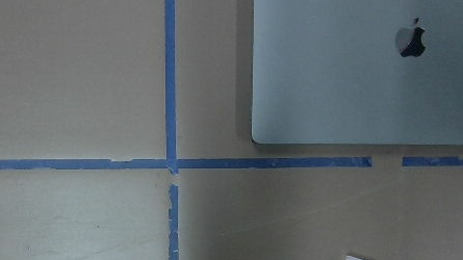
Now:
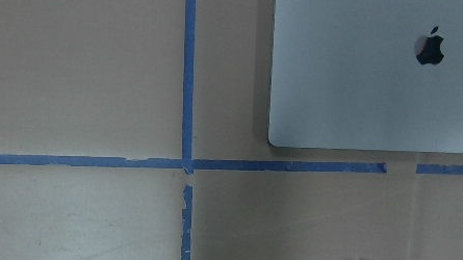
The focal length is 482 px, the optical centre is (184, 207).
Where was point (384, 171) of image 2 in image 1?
[369, 164]
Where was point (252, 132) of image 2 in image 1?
[236, 130]
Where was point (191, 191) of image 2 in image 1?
[177, 191]
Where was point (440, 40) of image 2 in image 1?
[421, 31]
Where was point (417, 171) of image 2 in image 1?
[403, 163]
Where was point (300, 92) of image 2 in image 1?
[282, 88]
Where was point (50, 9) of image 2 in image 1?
[30, 14]
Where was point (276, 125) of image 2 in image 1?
[259, 122]
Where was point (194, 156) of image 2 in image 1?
[178, 156]
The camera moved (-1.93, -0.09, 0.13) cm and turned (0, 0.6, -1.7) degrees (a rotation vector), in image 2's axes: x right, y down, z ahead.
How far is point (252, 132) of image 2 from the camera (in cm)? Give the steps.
In image 1: (236, 130)
Lens distortion: small
With the camera's turn undone = (236, 130) rotated by (0, -0.6, 1.7) degrees = (233, 132)
Parallax in x = 233 - 252 = -19 px
Pixels from centre = 233 - 184 = 49 px
Depth = (focal length * move right - pixels from centre * move ahead) / parallax = (482 * (-1.93) - 49 * 0.13) / (-19) = (-930.26 - 6.37) / (-19) = -936.63 / (-19) = 49.3 cm
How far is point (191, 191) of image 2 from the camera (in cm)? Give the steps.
In image 1: (177, 191)
Lens distortion: small
With the camera's turn undone = (177, 191) rotated by (0, -0.6, 1.7) degrees = (172, 191)
Parallax in x = 172 - 191 = -19 px
Pixels from centre = 172 - 184 = -12 px
Depth = (focal length * move right - pixels from centre * move ahead) / parallax = (482 * (-1.93) - (-12) * 0.13) / (-19) = (-930.26 - (-1.56)) / (-19) = -928.7 / (-19) = 48.9 cm
